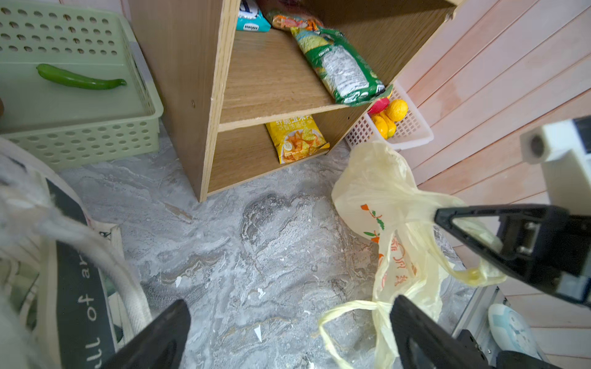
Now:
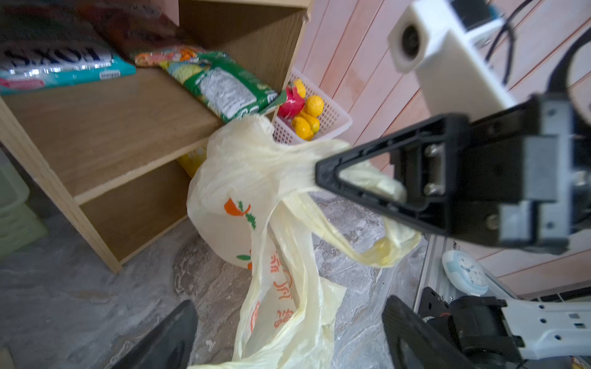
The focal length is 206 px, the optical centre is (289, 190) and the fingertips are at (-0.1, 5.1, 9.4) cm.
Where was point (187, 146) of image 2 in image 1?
[301, 111]
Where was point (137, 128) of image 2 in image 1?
[265, 82]
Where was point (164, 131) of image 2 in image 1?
[285, 91]
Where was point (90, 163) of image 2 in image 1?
[231, 99]
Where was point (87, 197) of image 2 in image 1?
[225, 128]
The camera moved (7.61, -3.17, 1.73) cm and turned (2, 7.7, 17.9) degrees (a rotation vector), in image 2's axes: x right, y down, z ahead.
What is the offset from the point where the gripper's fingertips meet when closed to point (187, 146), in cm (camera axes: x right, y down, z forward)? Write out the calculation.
Same point in image 1: (301, 111)
Lens distortion: small
With the camera's turn undone = (301, 111) rotated by (-2, -7.7, -17.9) degrees = (250, 123)
Parallax in x = 250 - 187 = 63 px
Pixels from centre = 250 - 289 = -39 px
Depth = (focal length · move right - pixels from centre · move ahead) / parallax = (206 · 7.61 - (-39) · 1.73) / 63 = (1567.66 - (-67.47)) / 63 = 1635.13 / 63 = 26.0 cm
Right of the camera ≈ -12.8 cm
Down from the camera ≈ -5.1 cm
From the fingertips = (right, down, depth) - fingertips = (-12.8, -5.1, 26.0) - (-0.1, 5.1, 9.4) = (-12.7, -10.2, 16.6) cm
Between the fingers? no
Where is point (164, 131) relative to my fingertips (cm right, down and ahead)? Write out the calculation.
Same point in image 1: (285, 91)
Lens distortion: small
With the camera's turn undone = (285, 91) rotated by (-2, -7.7, -17.9) degrees = (228, 108)
Parallax in x = 228 - 164 = 64 px
Pixels from centre = 228 - 289 = -61 px
Depth = (focal length · move right - pixels from centre · move ahead) / parallax = (206 · 7.61 - (-61) · 1.73) / 64 = (1567.66 - (-105.53)) / 64 = 1673.19 / 64 = 26.1 cm
Right of the camera ≈ -15.7 cm
Down from the camera ≈ -7.0 cm
From the fingertips = (right, down, depth) - fingertips = (-15.7, -7.0, 26.1) - (-0.1, 5.1, 9.4) = (-15.6, -12.1, 16.7) cm
Between the fingers? no
